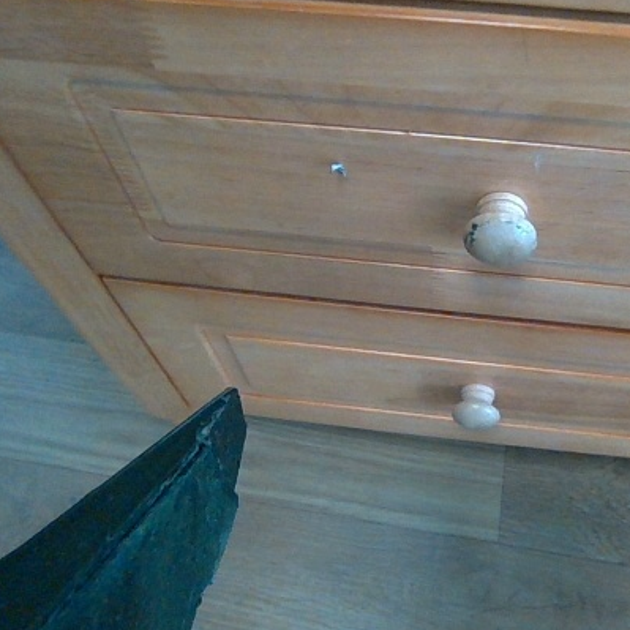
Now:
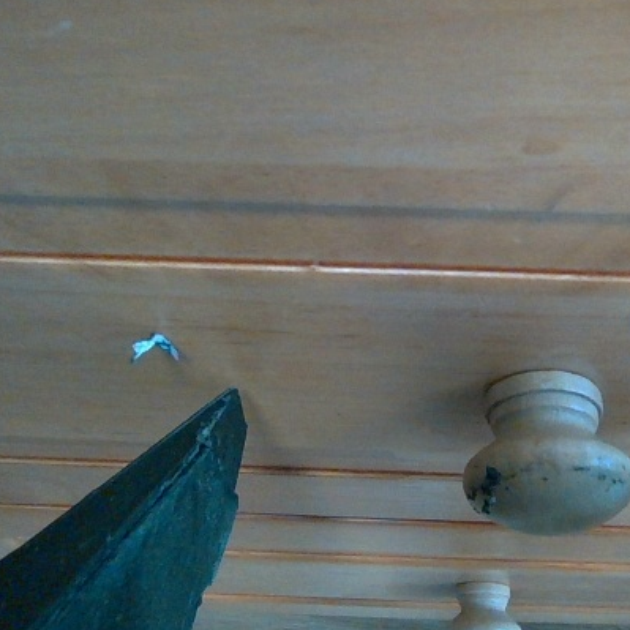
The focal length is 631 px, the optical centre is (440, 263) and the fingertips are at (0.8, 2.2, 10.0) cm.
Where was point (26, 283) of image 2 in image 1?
[294, 135]
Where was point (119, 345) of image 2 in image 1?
[320, 169]
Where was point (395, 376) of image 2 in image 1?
[437, 192]
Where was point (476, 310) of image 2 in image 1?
[471, 156]
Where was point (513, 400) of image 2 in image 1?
[487, 203]
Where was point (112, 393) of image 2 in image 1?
[305, 200]
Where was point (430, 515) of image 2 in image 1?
[450, 305]
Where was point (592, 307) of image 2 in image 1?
[518, 157]
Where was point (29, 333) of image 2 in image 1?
[283, 162]
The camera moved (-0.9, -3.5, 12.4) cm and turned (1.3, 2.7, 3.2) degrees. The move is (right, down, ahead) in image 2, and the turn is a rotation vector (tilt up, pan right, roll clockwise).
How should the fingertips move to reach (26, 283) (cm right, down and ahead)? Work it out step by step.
Match in image 1: (294, 135)
Lens distortion: small
With the camera's turn undone = (294, 135) rotated by (-1.3, -2.7, -3.2) degrees = (256, 158)
Shift in x = 256 − 26 = 230 px
Pixels from centre = 256 − 440 = -184 px
Depth = (focal length × move right − pixels from centre × move ahead) / shift = (631 × (-0.9) − (-184) × 12.4) / 230 = (-567.9 − (-2281.6)) / 230 = 1713.7 / 230 = 7.5 cm
Right of the camera = (x − centre x) × depth / focal length = (26 − 440) × 7.5 / 631 = -4.9 cm
Down from the camera = (y − centre y) × depth / focal length = (283 − 263) × 7.5 / 631 = 0.2 cm
Offset = (right, down, depth) − fingertips = (-4.9, 0.2, 7.5) − (0.8, 2.2, 10.0) = (-5.7, -2.0, -2.5) cm
Between the fingers? no
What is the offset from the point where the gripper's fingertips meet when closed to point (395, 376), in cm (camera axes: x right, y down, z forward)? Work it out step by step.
Match in image 1: (437, 192)
Lens distortion: small
With the camera's turn undone = (437, 192) rotated by (-1.3, -2.7, -3.2) degrees = (404, 207)
Shift in y = 207 − 376 = -169 px
Pixels from centre = 207 − 263 = -56 px
Depth = (focal length × move down − pixels from centre × move ahead) / shift = (631 × (-3.5) − (-56) × 12.4) / (-169) = (-2208.5 − (-694.4)) / (-169) = -1514.1 / (-169) = 9.0 cm
Right of the camera = (x − centre x) × depth / focal length = (395 − 440) × 9.0 / 631 = -0.6 cm
Down from the camera = (y − centre y) × depth / focal length = (376 − 263) × 9.0 / 631 = 1.6 cm
Offset = (right, down, depth) − fingertips = (-0.6, 1.6, 9.0) − (0.8, 2.2, 10.0) = (-1.4, -0.6, -1.0) cm
Between the fingers? maybe
